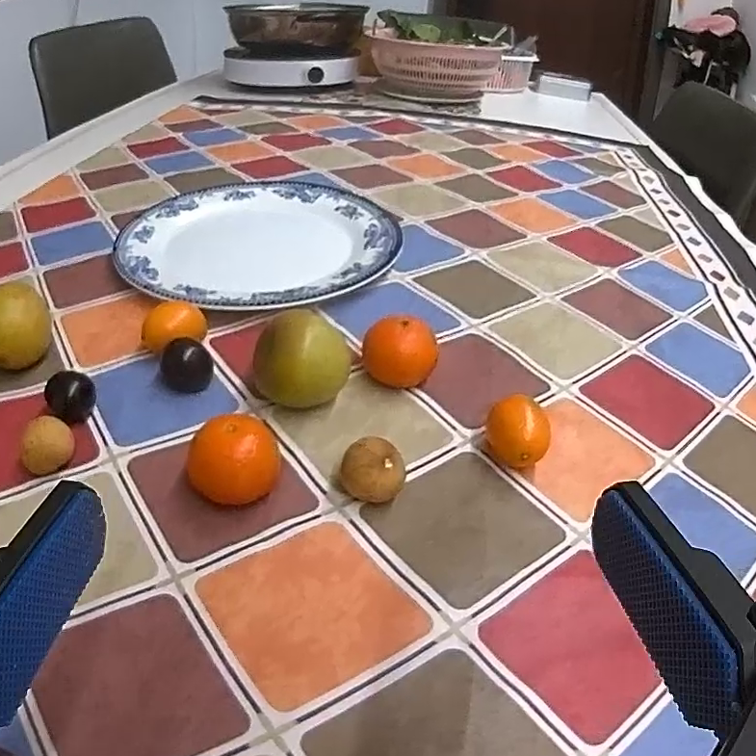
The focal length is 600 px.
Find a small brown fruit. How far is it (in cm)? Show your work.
Pixel: (375, 464)
Opposite edges: (372, 437), (372, 503)
Size in the image = 503 - 437 = 66 px
Physical size ≈ 2.8 cm
Distance = focal length * physical size / size in the image = 600 * 2.8 / 66 = 25.5 cm
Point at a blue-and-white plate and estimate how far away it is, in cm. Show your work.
Pixel: (278, 243)
Opposite edges: (113, 257), (401, 235)
Size in the image = sqrt((401 - 113)^2 + (257 - 235)^2) = 289 px
Physical size ≈ 21.8 cm
Distance = focal length * physical size / size in the image = 600 * 21.8 / 289 = 45.3 cm
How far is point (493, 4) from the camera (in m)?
2.260
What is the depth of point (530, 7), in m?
2.236
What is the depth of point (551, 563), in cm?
22.3
